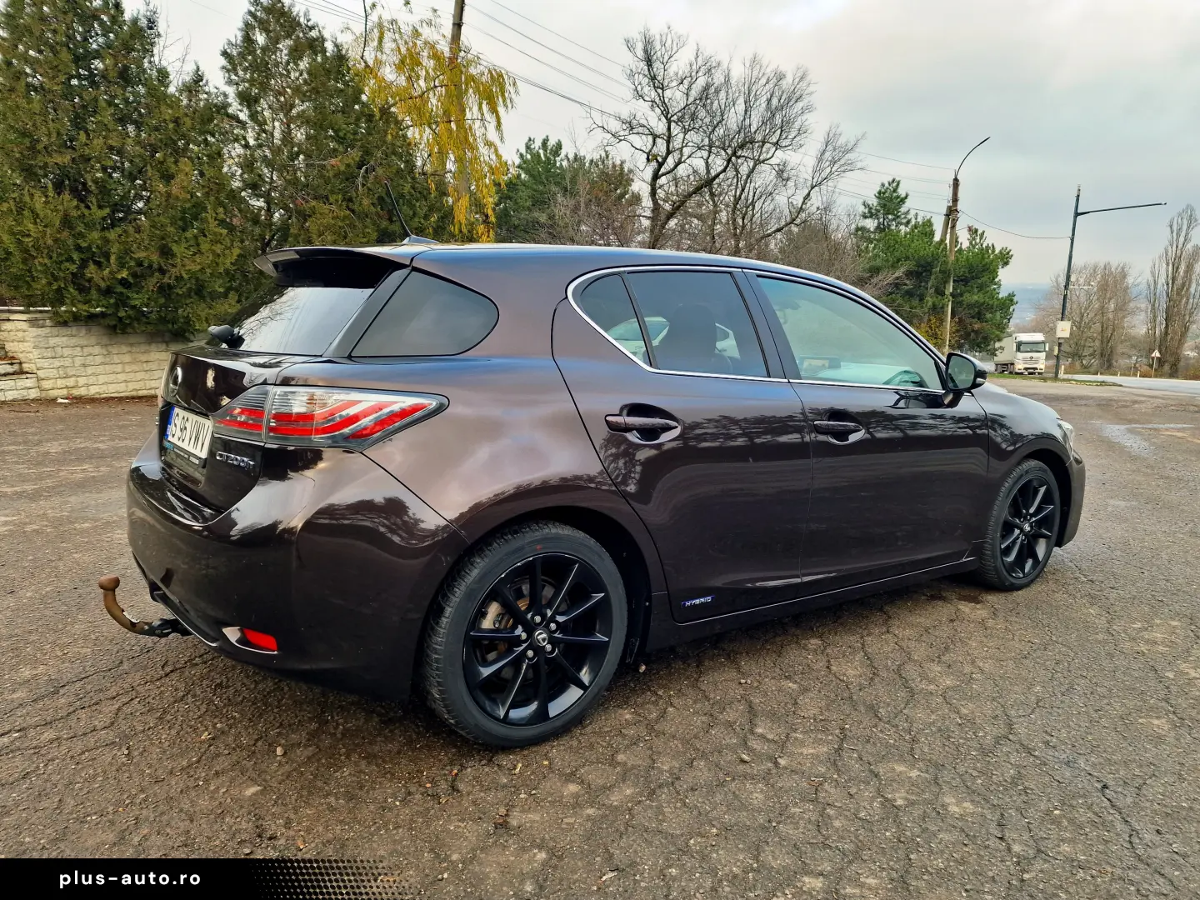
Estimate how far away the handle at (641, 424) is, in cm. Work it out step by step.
Opposite edges: (606, 422), (678, 427)
Actual size ≈ 20.6 cm
Size in the image = sqrt((678 - 606)^2 + (427 - 422)^2) = 72 px
Focal length ≈ 800 px
Depth = focal length * actual size / size in the image = 800 * 20.6 / 72 = 228.9 cm
